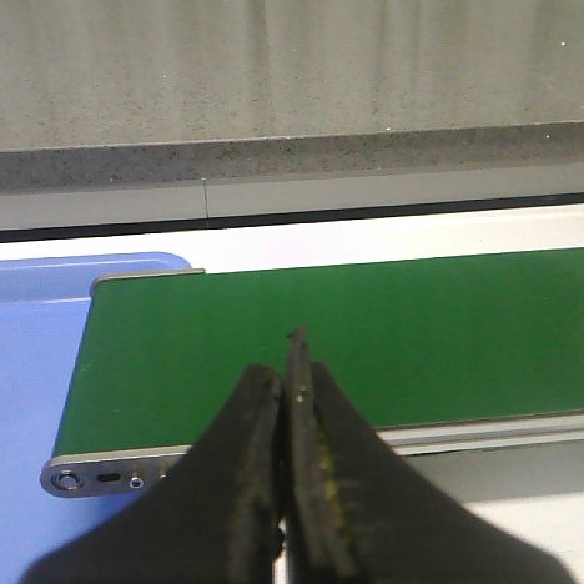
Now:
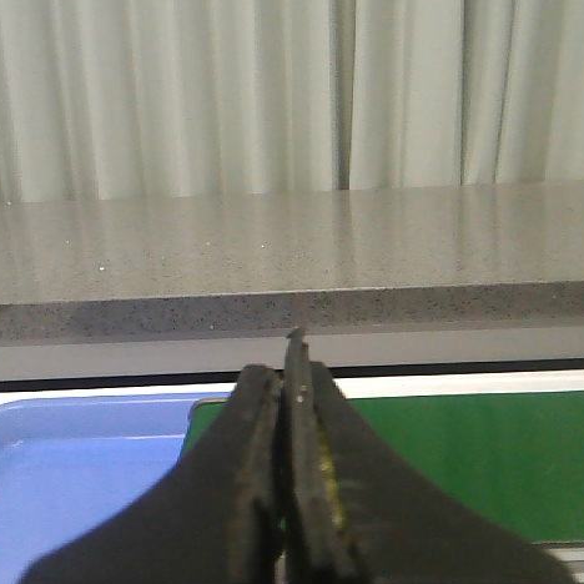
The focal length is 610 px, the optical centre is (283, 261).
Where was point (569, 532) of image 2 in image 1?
[449, 409]
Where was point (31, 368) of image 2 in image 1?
out of view
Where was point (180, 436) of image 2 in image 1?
[85, 299]
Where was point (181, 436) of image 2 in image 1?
[87, 299]
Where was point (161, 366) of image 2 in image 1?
[60, 219]
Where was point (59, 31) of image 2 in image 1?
out of view
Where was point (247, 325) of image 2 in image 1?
[150, 176]
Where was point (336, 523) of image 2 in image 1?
on the gripper
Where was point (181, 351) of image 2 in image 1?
[80, 204]
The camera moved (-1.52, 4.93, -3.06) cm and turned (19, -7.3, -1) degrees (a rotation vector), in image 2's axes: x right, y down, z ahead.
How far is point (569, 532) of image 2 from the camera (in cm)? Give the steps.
Same point in image 1: (449, 409)
Lens distortion: small
Without the rotation = (449, 409) rotated by (-19, 7.3, 1) degrees = (566, 671)
Parallax in y = 671 - 532 = 139 px
Pixels from centre = 671 - 261 = 410 px
Depth = (focal length * move down - pixels from centre * move ahead) / parallax = (610 * 4.93 - 410 * (-3.06)) / 139 = (3007.3 - (-1254.6)) / 139 = 4261.9 / 139 = 30.7 cm
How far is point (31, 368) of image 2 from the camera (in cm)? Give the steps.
Same point in image 1: out of view, so can't triangulate
Depth by eye: about 63.5 cm
